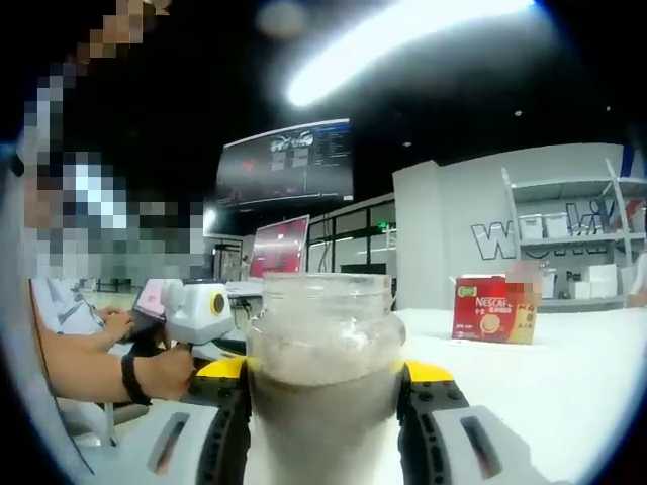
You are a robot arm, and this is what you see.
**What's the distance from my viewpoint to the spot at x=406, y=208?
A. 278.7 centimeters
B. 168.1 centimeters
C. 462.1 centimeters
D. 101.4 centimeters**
A

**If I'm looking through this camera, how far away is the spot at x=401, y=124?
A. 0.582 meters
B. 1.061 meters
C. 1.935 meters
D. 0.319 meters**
C

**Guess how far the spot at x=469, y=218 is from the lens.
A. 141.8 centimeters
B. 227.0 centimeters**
B

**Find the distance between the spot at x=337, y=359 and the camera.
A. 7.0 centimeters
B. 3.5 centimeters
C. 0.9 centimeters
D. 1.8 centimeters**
A

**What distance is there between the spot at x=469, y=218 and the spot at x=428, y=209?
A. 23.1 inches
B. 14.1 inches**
A

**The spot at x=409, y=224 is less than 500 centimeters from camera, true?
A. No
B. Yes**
B

